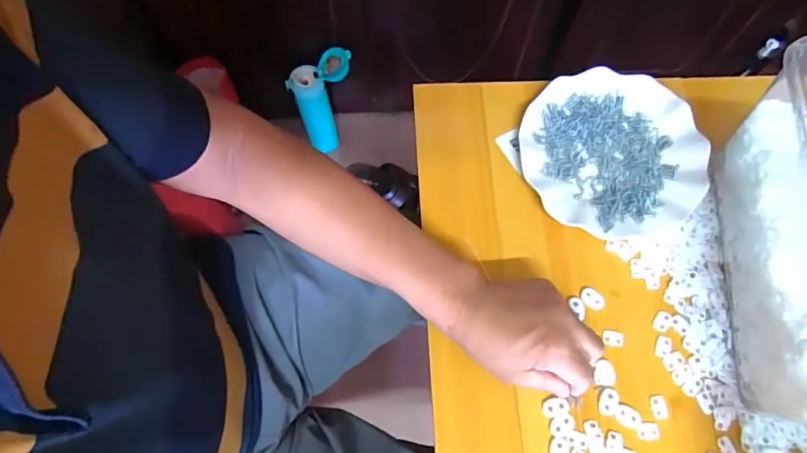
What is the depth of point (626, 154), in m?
0.459
